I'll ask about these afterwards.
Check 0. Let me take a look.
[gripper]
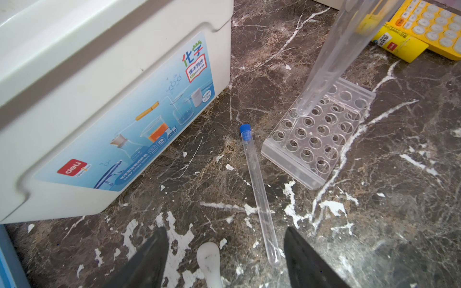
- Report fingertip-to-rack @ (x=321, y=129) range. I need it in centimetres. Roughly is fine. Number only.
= 17
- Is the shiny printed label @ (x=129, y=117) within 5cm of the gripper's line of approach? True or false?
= false
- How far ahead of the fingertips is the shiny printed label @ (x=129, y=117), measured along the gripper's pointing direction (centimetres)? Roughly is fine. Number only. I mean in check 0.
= 9
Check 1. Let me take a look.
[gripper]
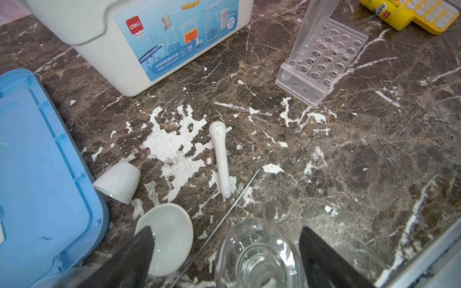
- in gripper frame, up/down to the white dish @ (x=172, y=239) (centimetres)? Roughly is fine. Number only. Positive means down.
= 8
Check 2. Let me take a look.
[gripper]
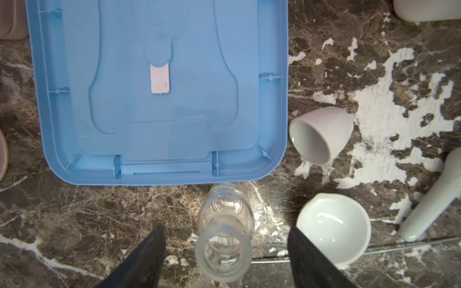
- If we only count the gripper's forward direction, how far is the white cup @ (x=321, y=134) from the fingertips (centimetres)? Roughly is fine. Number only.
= 5
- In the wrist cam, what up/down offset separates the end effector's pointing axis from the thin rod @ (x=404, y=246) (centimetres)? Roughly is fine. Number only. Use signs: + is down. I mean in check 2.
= 8
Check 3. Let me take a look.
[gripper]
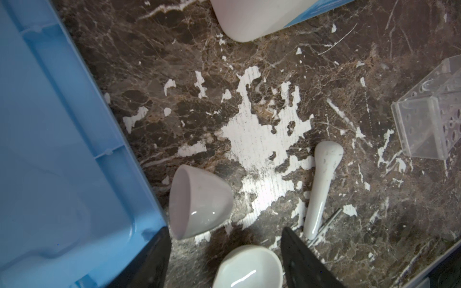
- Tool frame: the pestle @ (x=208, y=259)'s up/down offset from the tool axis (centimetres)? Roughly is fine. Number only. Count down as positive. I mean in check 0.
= 9
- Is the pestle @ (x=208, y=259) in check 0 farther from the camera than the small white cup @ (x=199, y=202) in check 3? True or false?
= true
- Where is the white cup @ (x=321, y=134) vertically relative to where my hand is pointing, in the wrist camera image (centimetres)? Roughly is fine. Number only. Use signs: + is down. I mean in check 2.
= -4
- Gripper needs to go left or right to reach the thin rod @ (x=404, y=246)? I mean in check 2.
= right
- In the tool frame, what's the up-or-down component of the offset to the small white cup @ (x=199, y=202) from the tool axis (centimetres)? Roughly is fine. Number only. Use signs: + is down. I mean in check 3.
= -1
